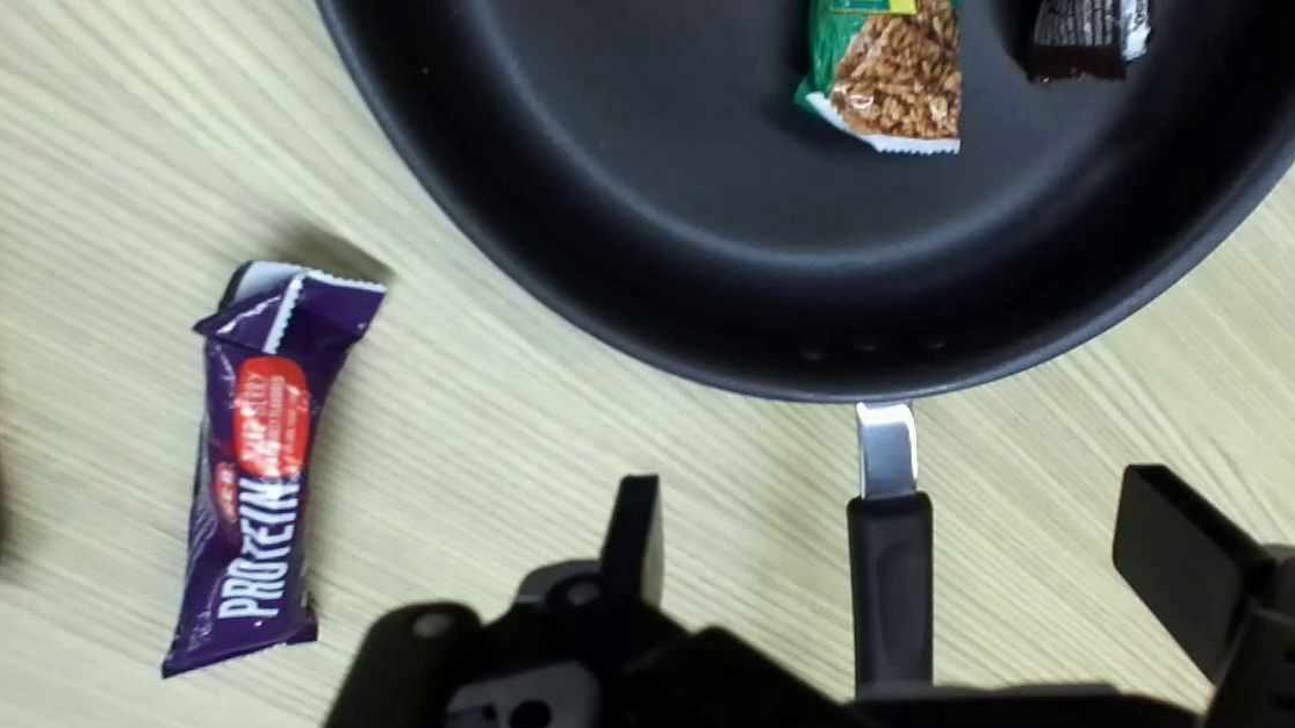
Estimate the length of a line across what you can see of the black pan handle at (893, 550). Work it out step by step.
True span: about 2.5 cm
Edges: (849, 550), (932, 550)
Span in pixels = 932 - 849 = 83 px
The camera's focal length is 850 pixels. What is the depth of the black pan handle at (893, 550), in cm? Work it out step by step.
Distance = focal length * true span / span in pixels = 850 * 2.5 / 83 = 25.6 cm
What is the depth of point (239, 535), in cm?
26.6
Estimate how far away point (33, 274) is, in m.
0.252
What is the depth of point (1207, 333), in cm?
33.4
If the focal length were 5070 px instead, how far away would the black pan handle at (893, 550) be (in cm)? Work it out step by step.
Distance = focal length * true span / span in pixels = 5070 * 2.5 / 83 = 152.7 cm
